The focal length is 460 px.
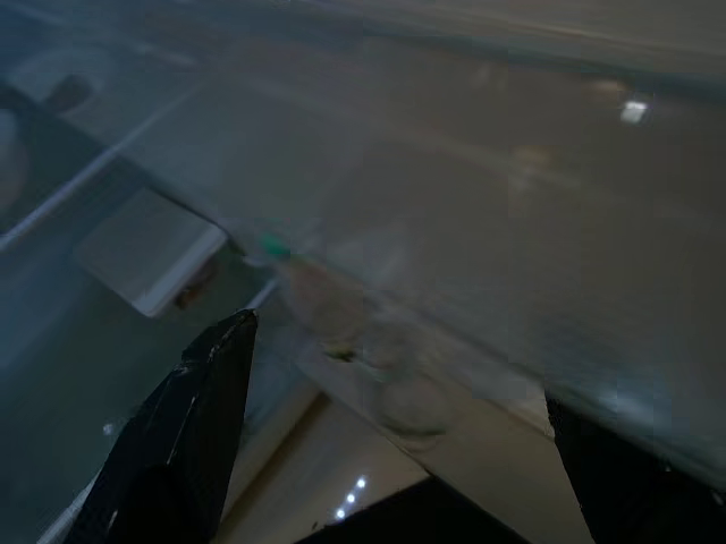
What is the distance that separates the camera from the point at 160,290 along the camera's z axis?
0.555 m

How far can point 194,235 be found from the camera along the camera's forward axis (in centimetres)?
59.0

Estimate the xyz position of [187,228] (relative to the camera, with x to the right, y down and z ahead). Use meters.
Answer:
(-0.235, -0.059, 0.598)

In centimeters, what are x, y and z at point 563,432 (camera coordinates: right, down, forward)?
(4.2, 3.4, 9.5)

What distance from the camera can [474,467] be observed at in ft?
1.178

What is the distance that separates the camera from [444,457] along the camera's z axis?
1.201 ft

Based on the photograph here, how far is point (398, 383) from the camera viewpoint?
378mm

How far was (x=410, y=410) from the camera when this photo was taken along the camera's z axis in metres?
0.366

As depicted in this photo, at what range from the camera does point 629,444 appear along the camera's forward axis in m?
0.073

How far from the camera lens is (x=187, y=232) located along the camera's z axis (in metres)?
0.594

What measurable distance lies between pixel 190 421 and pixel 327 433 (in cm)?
78.4

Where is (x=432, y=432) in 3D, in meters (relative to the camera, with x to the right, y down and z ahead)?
(0.055, 0.131, 0.370)

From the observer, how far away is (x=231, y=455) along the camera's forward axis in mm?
84
